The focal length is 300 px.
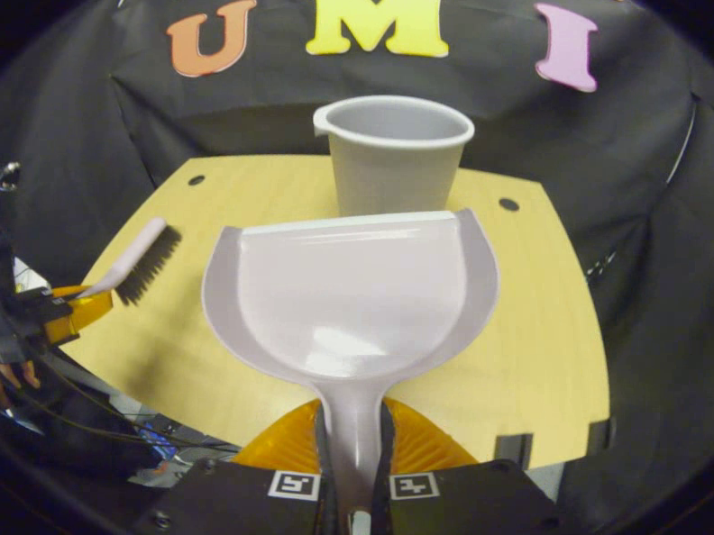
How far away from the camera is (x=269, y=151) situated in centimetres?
81.7

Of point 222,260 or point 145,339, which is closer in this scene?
point 222,260

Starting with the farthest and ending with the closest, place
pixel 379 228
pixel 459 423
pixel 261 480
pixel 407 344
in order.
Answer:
pixel 459 423 > pixel 379 228 > pixel 407 344 > pixel 261 480

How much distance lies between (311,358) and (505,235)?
1.740ft

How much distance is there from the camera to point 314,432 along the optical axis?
4.03 inches

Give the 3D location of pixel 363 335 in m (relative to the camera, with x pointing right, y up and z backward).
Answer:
(0.004, -0.046, -0.176)

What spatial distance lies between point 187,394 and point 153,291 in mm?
262

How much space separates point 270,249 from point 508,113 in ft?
2.251

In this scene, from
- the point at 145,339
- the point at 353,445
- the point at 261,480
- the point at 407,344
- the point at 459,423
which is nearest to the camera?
the point at 261,480

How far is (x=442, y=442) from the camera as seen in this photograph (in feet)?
0.298

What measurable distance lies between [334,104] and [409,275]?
0.395 meters

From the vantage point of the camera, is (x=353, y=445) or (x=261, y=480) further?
(x=353, y=445)

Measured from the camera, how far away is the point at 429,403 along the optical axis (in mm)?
353

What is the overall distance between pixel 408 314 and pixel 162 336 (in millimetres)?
462

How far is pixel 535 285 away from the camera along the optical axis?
0.475 m

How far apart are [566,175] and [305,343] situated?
828 mm

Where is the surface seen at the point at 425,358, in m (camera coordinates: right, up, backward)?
(0.040, -0.060, -0.164)

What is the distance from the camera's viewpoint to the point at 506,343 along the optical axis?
40.4cm

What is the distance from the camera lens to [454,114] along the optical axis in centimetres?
39.3

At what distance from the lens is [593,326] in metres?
0.406

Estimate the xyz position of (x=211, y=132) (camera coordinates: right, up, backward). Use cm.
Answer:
(-45.3, 49.5, -76.8)

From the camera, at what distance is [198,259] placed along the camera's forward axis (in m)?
0.547

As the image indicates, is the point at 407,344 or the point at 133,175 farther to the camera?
the point at 133,175
